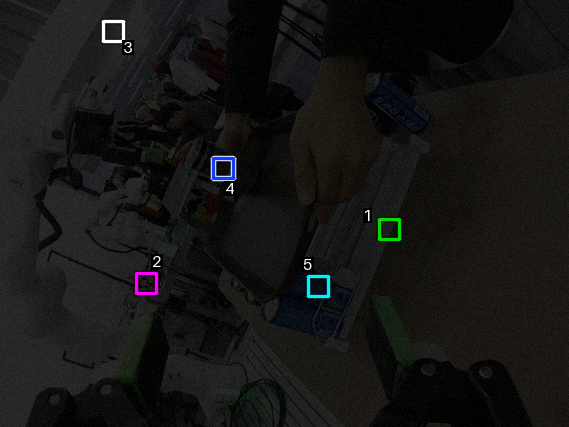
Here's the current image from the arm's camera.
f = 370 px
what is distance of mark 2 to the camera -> Around 2.79 metres.
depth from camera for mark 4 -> Around 0.65 metres.
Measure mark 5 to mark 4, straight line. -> Around 0.27 metres.
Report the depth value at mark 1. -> Around 0.59 metres.
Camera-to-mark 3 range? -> Around 3.49 metres.
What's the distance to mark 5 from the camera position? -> Around 0.56 metres.
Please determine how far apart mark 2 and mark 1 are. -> Around 2.60 metres.
